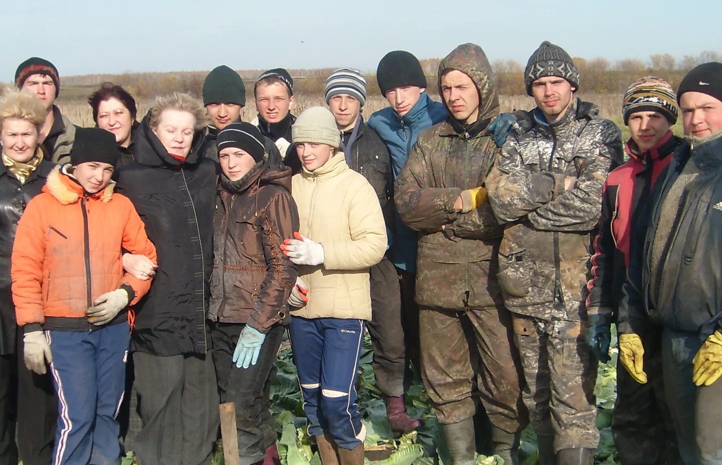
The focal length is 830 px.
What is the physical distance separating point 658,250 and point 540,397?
1.16 meters

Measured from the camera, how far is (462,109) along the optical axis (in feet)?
13.9

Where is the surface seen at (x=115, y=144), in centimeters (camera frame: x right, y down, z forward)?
(-114, -41, 392)

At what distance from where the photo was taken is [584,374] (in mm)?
3902

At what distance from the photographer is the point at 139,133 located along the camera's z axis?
13.8ft

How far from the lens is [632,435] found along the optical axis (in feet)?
12.2

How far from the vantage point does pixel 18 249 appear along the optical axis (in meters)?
3.82

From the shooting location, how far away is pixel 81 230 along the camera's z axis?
390 centimetres

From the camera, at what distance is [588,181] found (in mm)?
3845

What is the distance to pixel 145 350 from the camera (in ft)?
13.8

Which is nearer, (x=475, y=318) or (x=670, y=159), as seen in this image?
(x=670, y=159)

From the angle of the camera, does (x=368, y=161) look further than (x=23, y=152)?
Yes

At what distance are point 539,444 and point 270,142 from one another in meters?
2.11

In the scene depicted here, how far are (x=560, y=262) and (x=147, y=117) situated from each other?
2200 mm

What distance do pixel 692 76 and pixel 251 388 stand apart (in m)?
2.50

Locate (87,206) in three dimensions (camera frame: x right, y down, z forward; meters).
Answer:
(-1.27, -0.12, 3.92)

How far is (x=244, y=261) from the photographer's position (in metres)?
4.08

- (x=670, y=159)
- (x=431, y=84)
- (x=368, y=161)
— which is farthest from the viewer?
(x=431, y=84)

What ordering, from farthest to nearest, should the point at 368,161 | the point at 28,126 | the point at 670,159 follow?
the point at 368,161 > the point at 28,126 > the point at 670,159

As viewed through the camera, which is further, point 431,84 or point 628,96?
point 431,84

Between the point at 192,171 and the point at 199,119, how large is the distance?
0.29m

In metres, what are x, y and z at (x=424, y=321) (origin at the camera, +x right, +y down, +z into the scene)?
(0.34, 0.48, 4.47)

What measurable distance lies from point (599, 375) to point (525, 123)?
266cm
